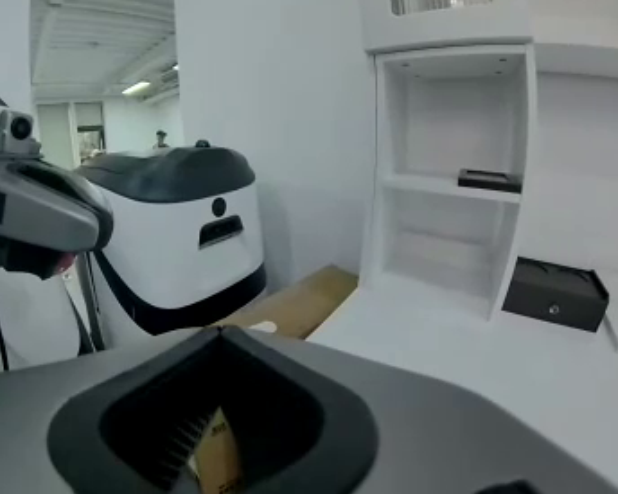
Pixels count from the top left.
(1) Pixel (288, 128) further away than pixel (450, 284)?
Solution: yes
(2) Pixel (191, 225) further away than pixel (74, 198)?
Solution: yes
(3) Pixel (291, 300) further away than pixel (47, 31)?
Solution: no
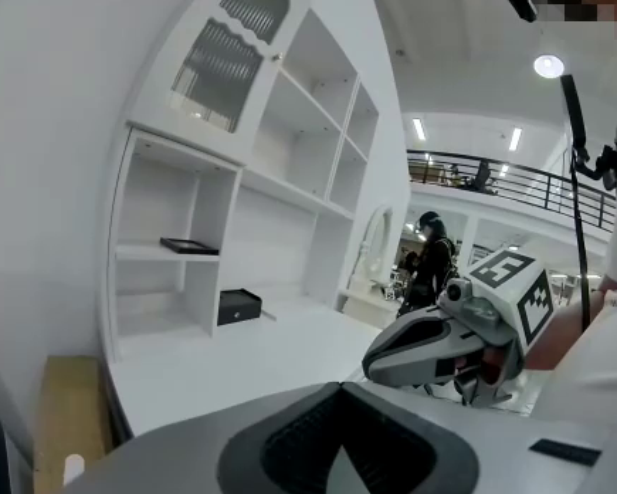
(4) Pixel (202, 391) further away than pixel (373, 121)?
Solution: no
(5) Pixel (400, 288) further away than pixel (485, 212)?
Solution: no
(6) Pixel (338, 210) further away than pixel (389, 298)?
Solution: no
